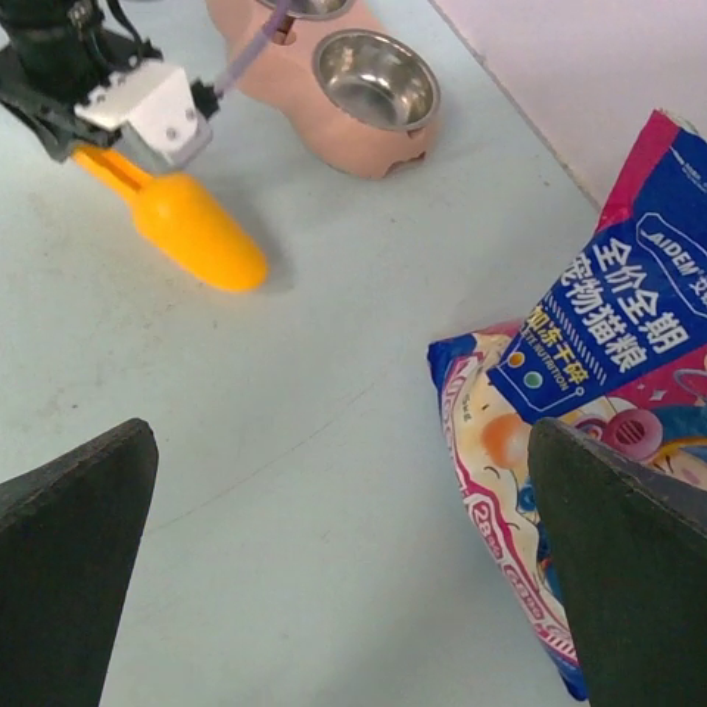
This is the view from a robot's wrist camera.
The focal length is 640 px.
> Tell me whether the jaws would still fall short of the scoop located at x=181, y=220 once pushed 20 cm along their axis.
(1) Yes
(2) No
(1) Yes
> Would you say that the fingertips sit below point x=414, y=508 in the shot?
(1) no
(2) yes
(1) no
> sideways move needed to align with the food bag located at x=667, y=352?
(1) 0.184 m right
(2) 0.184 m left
(1) 0.184 m right
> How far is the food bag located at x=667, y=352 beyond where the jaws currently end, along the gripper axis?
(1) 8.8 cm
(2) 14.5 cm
(2) 14.5 cm
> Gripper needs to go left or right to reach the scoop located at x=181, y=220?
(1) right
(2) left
(2) left
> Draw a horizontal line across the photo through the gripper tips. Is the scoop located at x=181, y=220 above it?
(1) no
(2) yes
(2) yes
